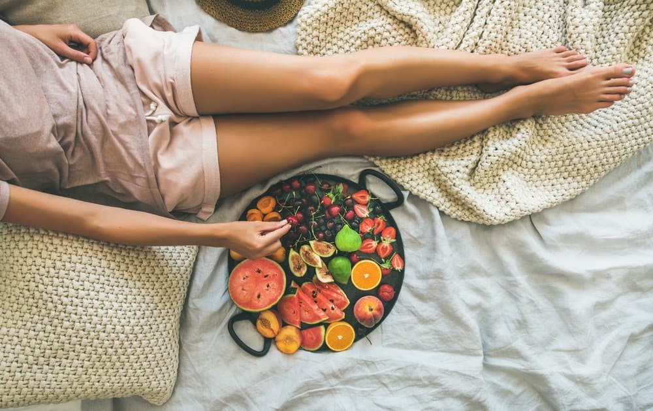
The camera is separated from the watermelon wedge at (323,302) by 1.31 m.
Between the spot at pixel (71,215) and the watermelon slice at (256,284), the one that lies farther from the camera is the watermelon slice at (256,284).
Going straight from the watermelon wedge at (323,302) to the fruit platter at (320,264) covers 0.09 m.
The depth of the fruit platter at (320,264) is 1.30 m.
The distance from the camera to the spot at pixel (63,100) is 1.17 m.
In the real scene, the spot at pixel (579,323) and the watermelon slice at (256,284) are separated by 0.74 m, point to point.
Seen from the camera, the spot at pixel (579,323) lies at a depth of 1.33 m.
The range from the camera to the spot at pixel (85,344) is 1.19 m.
